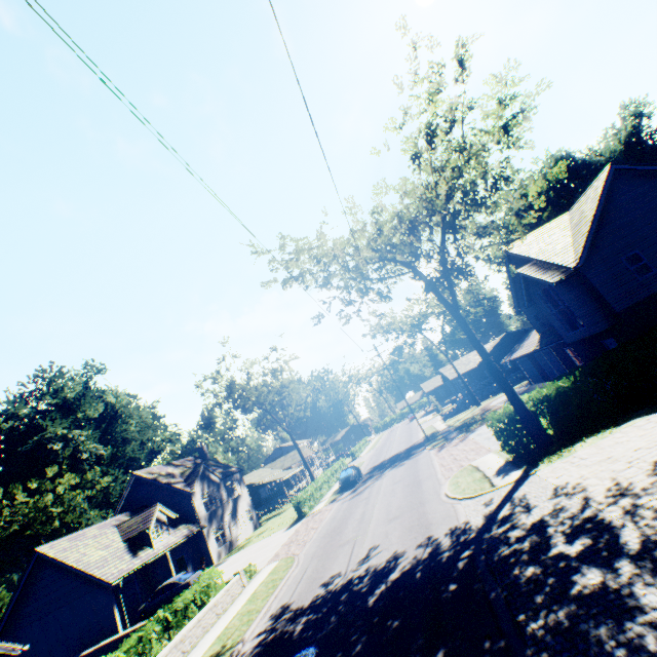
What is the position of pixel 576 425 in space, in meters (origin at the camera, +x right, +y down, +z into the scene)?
(11.30, 4.42, 14.98)

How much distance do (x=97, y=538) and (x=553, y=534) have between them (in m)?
32.0

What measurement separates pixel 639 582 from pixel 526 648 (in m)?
2.36

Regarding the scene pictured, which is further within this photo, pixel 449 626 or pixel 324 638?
pixel 324 638

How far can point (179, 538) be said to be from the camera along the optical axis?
93.3ft

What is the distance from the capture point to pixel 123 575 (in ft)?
74.0

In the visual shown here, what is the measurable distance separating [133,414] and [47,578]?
141 feet

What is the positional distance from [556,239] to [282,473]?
52207 millimetres

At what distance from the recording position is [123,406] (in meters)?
62.2

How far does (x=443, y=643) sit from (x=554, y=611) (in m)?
2.37

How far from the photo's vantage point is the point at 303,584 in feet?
47.2

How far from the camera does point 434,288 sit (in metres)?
18.8

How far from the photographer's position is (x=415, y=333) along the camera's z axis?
49562 millimetres

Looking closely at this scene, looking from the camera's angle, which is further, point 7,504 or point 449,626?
point 7,504

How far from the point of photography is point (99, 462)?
187ft

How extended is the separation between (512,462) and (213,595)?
1626 cm

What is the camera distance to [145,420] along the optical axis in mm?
68188

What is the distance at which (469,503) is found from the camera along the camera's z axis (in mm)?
13406

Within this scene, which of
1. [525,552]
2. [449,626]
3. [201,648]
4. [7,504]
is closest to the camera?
[449,626]

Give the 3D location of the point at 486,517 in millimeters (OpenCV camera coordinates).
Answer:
(5471, 6576, 11406)

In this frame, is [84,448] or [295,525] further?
[84,448]

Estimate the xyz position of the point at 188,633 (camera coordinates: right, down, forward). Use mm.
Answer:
(-5939, 12943, 13922)

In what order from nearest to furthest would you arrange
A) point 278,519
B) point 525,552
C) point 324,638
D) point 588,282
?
point 525,552 → point 324,638 → point 588,282 → point 278,519
